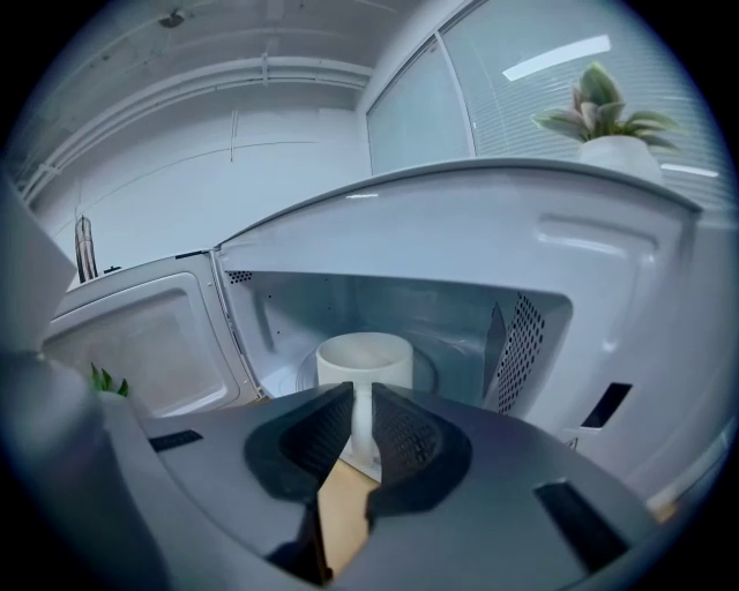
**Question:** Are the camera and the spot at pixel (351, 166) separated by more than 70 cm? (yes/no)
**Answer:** Yes.

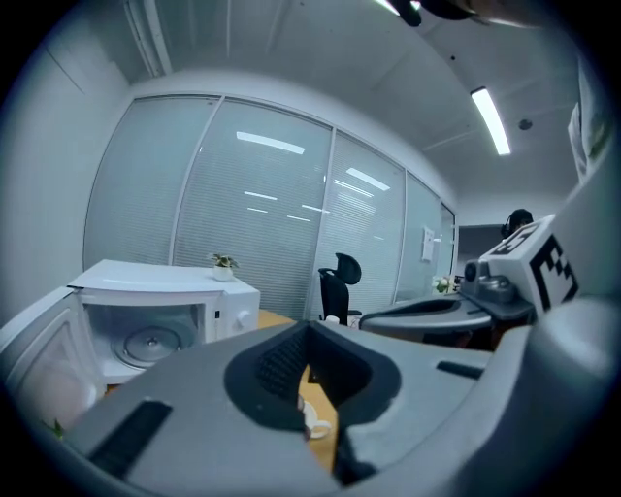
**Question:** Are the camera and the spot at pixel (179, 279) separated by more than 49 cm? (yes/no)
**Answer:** No.

